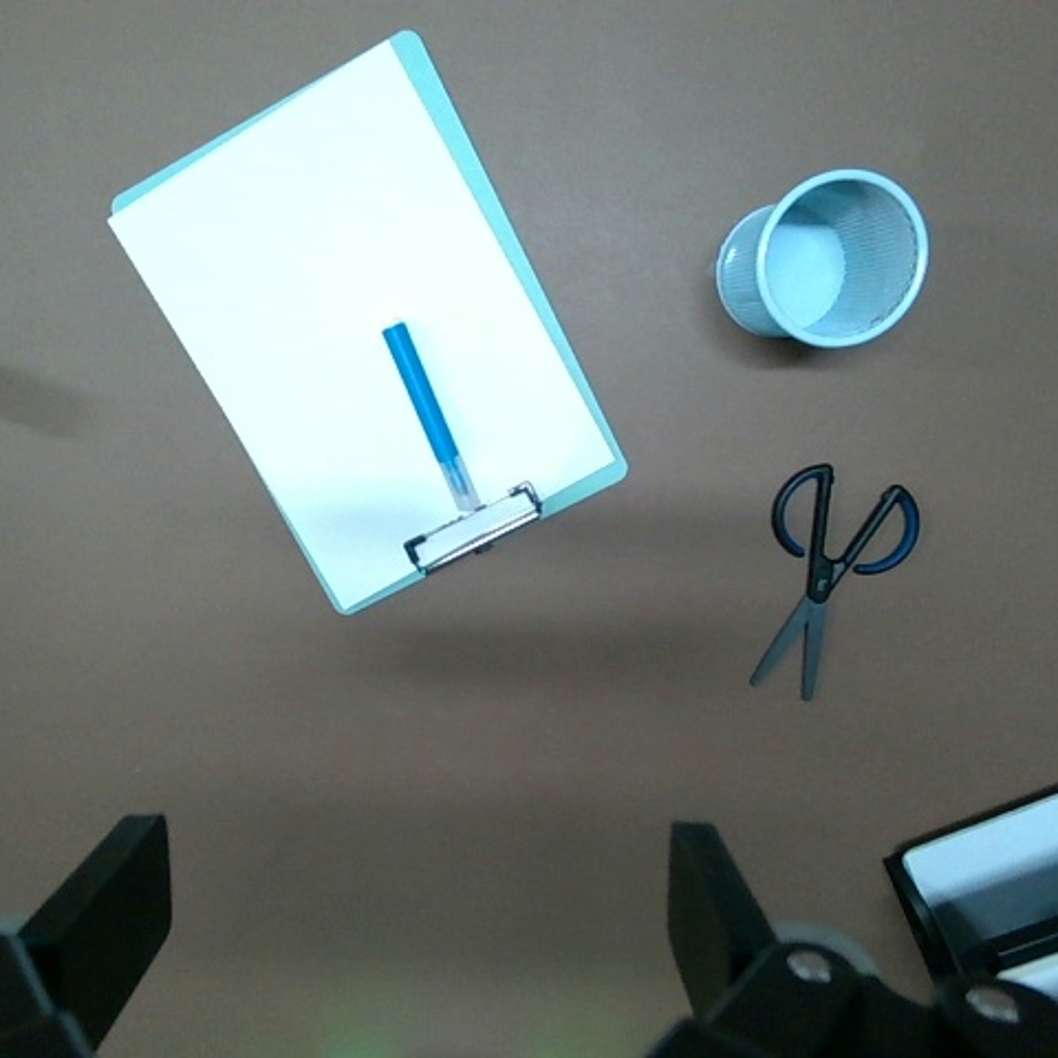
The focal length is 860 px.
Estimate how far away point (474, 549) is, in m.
0.576
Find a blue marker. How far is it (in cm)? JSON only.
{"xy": [397, 336], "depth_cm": 54.1}
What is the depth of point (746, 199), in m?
0.531
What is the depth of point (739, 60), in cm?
51.5
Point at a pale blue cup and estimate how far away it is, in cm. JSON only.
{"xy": [823, 270], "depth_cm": 52.8}
